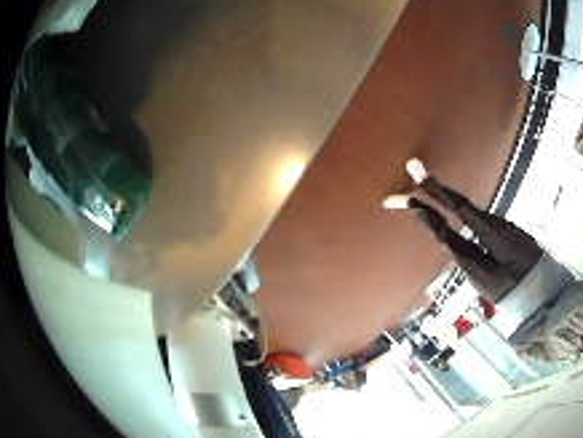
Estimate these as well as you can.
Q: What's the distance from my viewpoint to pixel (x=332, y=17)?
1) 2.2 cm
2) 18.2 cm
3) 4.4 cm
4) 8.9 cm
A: 3
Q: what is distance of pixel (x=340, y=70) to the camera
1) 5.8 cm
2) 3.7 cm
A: 1
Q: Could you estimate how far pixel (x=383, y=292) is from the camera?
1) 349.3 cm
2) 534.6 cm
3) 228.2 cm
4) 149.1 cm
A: 3
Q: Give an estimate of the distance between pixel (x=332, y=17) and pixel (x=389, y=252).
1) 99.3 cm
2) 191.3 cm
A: 2
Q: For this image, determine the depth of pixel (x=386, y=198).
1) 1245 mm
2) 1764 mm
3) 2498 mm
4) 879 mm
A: 1
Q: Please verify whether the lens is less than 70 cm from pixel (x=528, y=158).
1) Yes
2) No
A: 2
